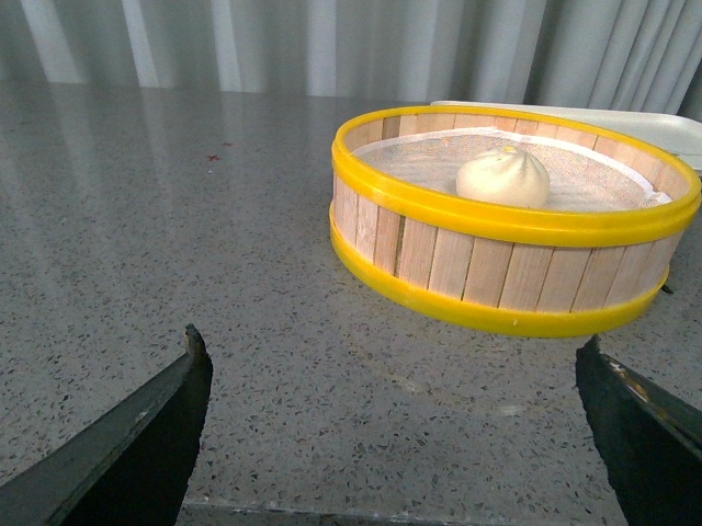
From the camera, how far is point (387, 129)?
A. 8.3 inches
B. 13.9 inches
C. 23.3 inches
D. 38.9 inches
B
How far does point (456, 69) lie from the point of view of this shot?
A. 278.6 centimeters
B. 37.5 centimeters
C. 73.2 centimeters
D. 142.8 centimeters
C
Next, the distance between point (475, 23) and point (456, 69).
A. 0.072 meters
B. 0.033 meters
A
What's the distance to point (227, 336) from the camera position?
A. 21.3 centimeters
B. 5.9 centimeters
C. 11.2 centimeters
A
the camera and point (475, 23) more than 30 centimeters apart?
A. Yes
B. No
A
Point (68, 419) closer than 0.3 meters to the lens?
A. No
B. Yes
B
